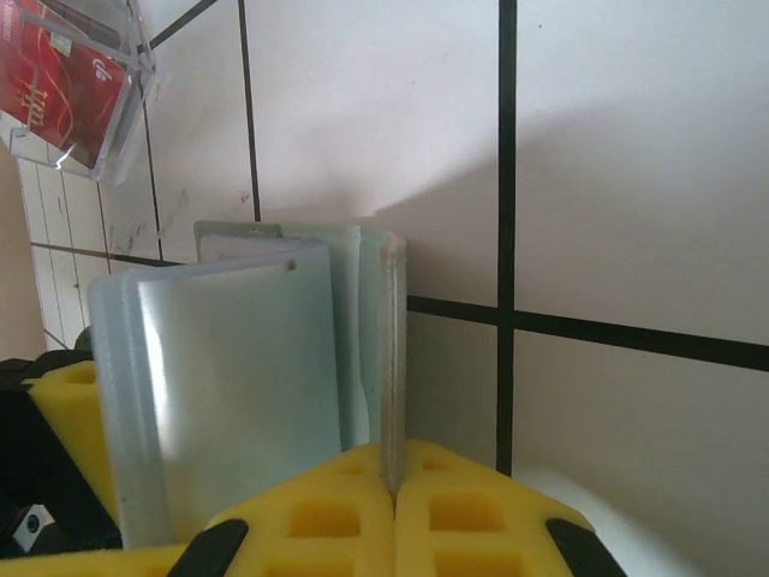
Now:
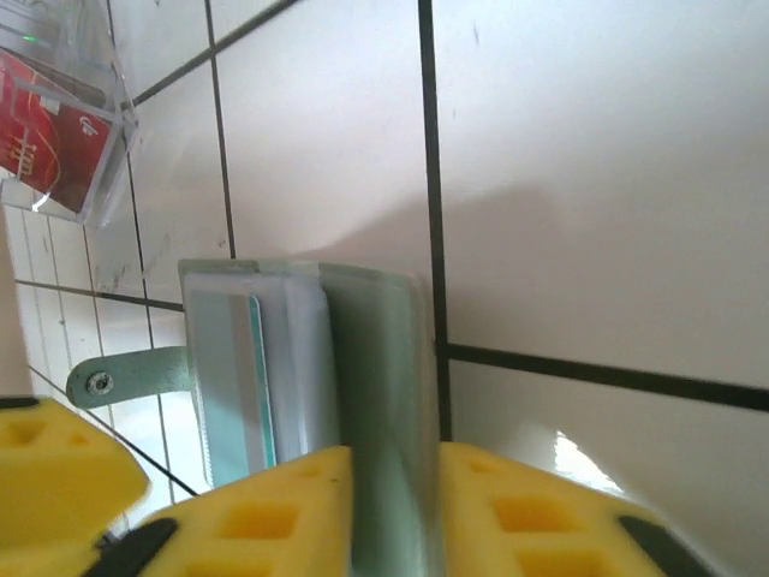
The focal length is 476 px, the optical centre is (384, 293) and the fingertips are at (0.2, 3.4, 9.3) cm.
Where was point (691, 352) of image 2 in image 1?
out of view
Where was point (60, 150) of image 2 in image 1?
[72, 98]
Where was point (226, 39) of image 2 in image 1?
out of view
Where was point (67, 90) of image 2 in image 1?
[80, 28]
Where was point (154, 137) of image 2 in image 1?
[172, 83]
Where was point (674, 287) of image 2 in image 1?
out of view
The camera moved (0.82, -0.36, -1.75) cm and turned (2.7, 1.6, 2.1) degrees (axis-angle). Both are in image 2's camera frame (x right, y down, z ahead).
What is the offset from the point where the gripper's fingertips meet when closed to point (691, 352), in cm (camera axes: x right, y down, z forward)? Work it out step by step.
Same point in image 1: out of view, so can't triangulate
Estimated depth ≈ 8.0 cm
Right of the camera = (x - centre x) × depth / focal length = (691 - 384) × 8.0 / 476 = 5.2 cm
Down from the camera = (y - centre y) × depth / focal length = (352 - 293) × 8.0 / 476 = 1.0 cm
Offset = (right, down, depth) - fingertips = (5.2, 1.0, 8.0) - (0.2, 3.4, 9.3) = (5.0, -2.4, -1.3) cm
Between the fingers? no
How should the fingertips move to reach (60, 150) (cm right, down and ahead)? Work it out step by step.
Same point in image 1: (72, 98)
Lens distortion: small
With the camera's turn undone = (72, 98) rotated by (-2.7, -1.6, -2.1) degrees = (52, 132)
Disparity in y = 132 - 150 = -18 px
Pixels from centre = 132 - 293 = -161 px
Depth = (focal length × move down - pixels from centre × move ahead) / disparity = (476 × (-0.36) - (-161) × (-1.75)) / (-18) = (-171.36 - 281.75) / (-18) = -453.11 / (-18) = 25.2 cm
Right of the camera ≈ -17.4 cm
Down from the camera ≈ -7.7 cm
Offset = (right, down, depth) - fingertips = (-17.4, -7.7, 25.2) - (0.2, 3.4, 9.3) = (-17.6, -11.1, 15.9) cm
Between the fingers? no
